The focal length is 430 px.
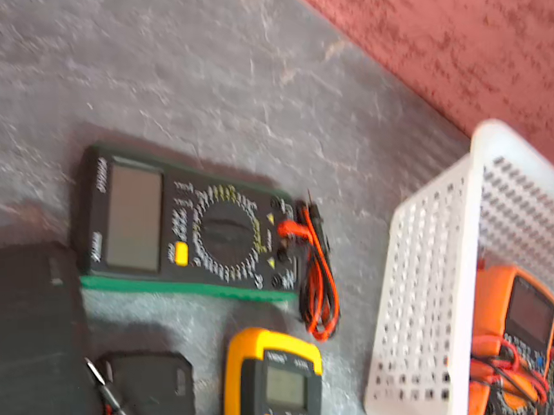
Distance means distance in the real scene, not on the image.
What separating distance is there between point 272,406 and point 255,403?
0.051 ft

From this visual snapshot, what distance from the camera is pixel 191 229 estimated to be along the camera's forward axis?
0.285 m

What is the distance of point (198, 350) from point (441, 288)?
0.177 meters

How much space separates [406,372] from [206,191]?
0.625 feet

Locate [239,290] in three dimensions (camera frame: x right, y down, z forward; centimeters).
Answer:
(-2.8, 5.5, 30.0)

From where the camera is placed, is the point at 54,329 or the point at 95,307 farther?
the point at 95,307

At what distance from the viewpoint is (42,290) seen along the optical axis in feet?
0.655

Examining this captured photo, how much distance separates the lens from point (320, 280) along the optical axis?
1.133 feet

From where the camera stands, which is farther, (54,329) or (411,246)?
(411,246)

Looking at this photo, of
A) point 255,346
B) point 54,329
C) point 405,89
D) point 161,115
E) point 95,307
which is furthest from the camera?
point 405,89

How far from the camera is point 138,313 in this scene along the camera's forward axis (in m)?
0.274

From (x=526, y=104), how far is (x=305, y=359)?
41.5 centimetres

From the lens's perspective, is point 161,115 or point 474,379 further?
point 474,379

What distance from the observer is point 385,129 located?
49.2 cm

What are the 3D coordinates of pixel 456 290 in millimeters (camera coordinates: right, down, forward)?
(112, 53, 318)

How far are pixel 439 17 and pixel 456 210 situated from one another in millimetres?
220

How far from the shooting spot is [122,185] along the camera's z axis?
0.861 feet

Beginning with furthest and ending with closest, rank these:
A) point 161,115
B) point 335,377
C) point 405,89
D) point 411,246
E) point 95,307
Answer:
1. point 405,89
2. point 411,246
3. point 335,377
4. point 161,115
5. point 95,307

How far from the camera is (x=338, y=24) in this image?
51.7 cm

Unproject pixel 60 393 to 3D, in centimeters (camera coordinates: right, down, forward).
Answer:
(-10.3, 8.4, 18.7)

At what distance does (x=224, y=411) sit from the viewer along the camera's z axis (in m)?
0.297

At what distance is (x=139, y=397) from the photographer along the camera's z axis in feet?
0.754

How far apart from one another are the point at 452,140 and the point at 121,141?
1.331 ft
